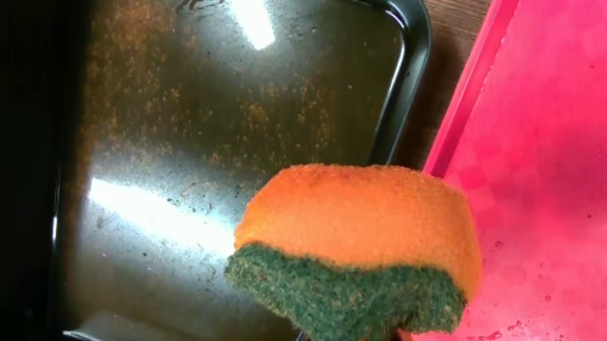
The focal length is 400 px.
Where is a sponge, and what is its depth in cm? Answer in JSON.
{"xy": [356, 260], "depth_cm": 6.8}
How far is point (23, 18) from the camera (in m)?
0.18
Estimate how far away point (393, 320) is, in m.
0.07
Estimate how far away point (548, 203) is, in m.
0.20
